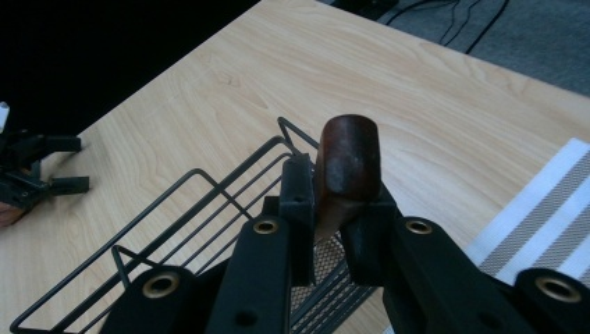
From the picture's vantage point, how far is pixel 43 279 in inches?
13.60

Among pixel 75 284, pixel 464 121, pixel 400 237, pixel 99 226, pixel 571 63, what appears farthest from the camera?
pixel 571 63

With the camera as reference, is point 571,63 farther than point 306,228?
Yes

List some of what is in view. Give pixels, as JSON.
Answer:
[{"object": "brown wooden utensil handle", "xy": [347, 163]}]

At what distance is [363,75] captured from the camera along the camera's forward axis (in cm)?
36.9

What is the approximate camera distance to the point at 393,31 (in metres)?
0.399

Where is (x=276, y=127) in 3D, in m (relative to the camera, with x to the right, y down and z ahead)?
(-0.021, -0.049, 0.367)

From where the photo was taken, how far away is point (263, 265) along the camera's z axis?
2.38 inches

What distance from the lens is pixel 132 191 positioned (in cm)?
37.9

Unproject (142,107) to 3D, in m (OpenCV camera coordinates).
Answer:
(-0.238, -0.094, 0.473)

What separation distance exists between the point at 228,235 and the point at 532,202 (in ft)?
0.873

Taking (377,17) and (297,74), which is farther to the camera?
(377,17)

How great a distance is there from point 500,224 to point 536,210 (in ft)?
0.096

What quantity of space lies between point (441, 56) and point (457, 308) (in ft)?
1.199

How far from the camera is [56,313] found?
1.032 ft

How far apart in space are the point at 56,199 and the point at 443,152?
0.492m

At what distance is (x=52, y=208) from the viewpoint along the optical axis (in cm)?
40.9

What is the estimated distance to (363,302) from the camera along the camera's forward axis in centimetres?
23.3
